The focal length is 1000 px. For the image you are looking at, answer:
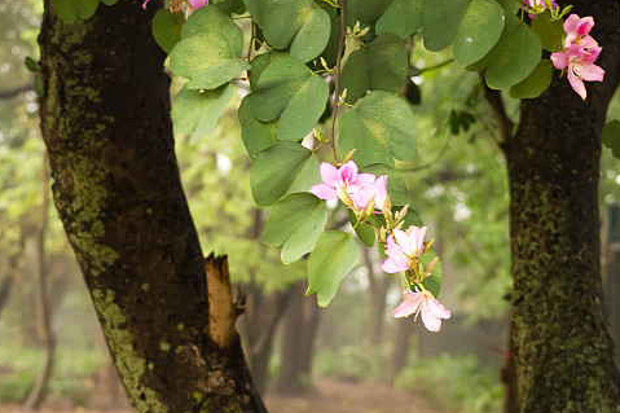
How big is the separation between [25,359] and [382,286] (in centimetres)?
963

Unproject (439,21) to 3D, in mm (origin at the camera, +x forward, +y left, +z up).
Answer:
(1292, -168, 240)

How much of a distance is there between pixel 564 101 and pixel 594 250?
0.42m

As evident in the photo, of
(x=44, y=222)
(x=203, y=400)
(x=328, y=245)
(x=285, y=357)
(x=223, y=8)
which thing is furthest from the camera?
(x=285, y=357)

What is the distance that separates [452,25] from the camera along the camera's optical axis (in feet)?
4.23

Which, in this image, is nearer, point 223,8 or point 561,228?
point 223,8

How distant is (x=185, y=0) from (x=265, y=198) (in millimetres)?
492

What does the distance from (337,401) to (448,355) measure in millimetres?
4299

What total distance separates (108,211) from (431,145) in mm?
9489

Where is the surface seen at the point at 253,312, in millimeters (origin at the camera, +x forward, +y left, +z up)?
(15411, 870, -1630)

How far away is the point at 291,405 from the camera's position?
1676 centimetres

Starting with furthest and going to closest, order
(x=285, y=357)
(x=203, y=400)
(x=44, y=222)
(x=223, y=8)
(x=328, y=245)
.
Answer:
1. (x=285, y=357)
2. (x=44, y=222)
3. (x=203, y=400)
4. (x=223, y=8)
5. (x=328, y=245)

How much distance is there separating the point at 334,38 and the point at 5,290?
18.7 metres

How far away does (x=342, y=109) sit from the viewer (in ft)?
4.06

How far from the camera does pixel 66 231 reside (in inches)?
94.1

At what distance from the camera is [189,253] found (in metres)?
2.38

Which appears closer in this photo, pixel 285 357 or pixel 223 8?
pixel 223 8

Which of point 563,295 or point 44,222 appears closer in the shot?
point 563,295

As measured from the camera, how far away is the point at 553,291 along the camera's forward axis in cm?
261

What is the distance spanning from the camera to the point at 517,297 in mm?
2686

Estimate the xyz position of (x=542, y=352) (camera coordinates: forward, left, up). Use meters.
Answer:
(2.57, -0.61, -0.38)

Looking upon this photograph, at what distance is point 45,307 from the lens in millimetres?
14590

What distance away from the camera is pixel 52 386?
16.9 meters
